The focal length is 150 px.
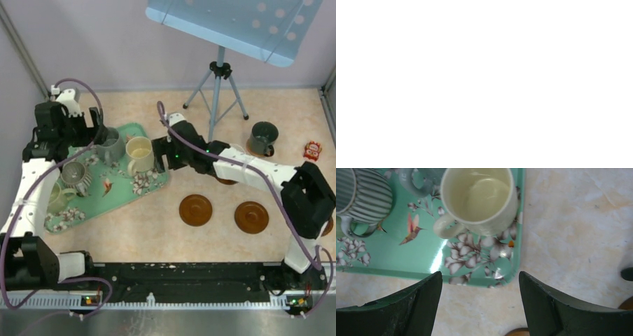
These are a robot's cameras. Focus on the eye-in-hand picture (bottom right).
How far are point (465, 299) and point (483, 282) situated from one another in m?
0.05

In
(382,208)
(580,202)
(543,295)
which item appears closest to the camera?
(543,295)

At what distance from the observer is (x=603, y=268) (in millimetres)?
230

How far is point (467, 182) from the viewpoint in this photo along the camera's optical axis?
0.24 meters

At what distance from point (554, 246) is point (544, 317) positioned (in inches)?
7.16

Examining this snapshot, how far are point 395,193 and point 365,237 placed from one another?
0.336ft

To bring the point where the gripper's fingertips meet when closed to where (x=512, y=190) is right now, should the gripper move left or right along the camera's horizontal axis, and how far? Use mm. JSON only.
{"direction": "right", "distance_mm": 37}

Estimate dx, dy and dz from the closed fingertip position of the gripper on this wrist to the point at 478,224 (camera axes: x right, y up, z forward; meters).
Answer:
(-0.004, 0.055, 0.038)

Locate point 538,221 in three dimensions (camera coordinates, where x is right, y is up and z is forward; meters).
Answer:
(0.090, 0.053, 0.250)

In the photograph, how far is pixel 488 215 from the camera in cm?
25.9

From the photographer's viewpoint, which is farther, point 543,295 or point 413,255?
point 413,255

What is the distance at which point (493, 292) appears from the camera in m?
0.27

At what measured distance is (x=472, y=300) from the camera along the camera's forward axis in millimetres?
276

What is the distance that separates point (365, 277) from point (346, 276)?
0.174ft

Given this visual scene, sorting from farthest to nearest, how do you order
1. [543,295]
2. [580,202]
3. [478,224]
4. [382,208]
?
[382,208] → [580,202] → [478,224] → [543,295]

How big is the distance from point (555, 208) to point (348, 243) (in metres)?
0.43

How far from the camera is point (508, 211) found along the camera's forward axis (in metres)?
0.20

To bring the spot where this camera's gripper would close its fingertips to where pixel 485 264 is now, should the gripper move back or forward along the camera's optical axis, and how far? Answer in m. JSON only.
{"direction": "forward", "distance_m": 0.116}

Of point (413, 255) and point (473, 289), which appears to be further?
point (413, 255)

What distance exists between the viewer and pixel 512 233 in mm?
254

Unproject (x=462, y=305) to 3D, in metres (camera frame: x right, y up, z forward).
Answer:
(-0.041, -0.097, 0.280)

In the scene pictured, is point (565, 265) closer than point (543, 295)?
No

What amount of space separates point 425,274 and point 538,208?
9.32 inches

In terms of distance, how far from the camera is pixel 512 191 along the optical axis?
0.579 ft

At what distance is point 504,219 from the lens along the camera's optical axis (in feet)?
0.68

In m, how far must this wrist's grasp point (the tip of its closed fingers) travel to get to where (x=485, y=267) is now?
0.12

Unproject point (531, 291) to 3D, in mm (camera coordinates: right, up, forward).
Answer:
(34, -28, 111)
